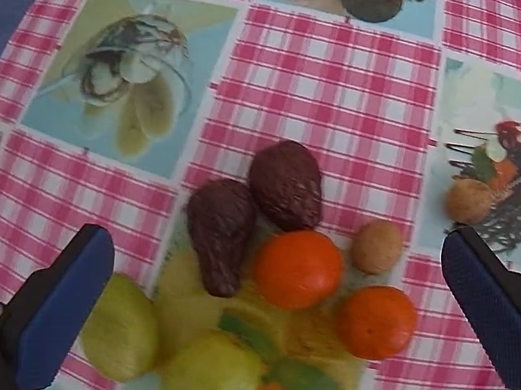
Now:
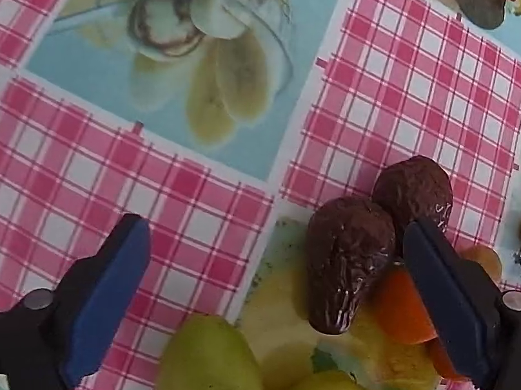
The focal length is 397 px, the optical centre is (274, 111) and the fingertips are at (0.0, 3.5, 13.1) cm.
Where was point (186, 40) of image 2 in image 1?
[117, 88]
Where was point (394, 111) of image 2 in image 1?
[280, 111]
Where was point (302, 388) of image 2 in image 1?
[193, 341]
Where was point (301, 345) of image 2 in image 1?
[204, 309]
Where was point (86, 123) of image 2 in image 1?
[55, 153]
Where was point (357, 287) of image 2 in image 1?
[218, 249]
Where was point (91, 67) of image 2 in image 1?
[59, 117]
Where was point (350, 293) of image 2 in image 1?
[214, 255]
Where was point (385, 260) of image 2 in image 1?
[240, 226]
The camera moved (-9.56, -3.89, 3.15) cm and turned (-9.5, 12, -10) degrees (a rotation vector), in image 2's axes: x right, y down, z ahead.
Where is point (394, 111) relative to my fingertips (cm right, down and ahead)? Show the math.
In image 1: (280, 111)
Lens distortion: small
With the camera's turn undone = (280, 111) rotated by (9.5, -12, 10) degrees = (201, 38)
Parallax in x = 201 - 394 = -193 px
Pixels from centre = 201 - 274 = -73 px
Depth = (focal length · move right - pixels from centre · move ahead) / parallax = (397 · (-9.56) - (-73) · 3.15) / (-193) = (-3795.32 - (-229.95)) / (-193) = -3565.37 / (-193) = 18.5 cm
Right of the camera ≈ 5.8 cm
Down from the camera ≈ 0.0 cm
Offset = (right, down, depth) - fingertips = (5.8, 0.0, 18.5) - (0.0, 3.5, 13.1) = (5.8, -3.5, 5.4) cm
Would closing now pinch that exact spot? no
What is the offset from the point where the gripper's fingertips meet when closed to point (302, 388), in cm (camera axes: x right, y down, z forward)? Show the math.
In image 1: (193, 341)
Lens distortion: too large to triangulate
Estimated depth ≈ 12.2 cm
Right of the camera ≈ 1.1 cm
Down from the camera ≈ 10.4 cm
Offset = (right, down, depth) - fingertips = (1.1, 10.4, 12.2) - (0.0, 3.5, 13.1) = (1.1, 6.9, -0.9) cm
Would closing now pinch that exact spot? no
